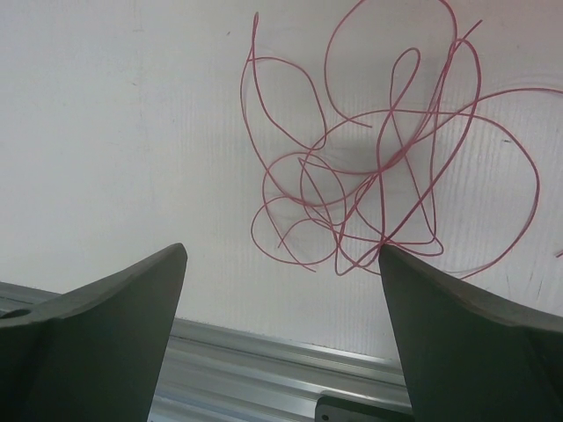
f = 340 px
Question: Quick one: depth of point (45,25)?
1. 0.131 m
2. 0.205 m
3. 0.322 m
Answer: 3.

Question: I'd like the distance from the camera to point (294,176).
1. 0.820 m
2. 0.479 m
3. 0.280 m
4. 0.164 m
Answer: 3.

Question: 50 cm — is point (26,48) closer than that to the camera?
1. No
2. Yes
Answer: 2.

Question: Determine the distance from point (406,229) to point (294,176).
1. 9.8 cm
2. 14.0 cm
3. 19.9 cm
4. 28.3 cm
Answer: 1.

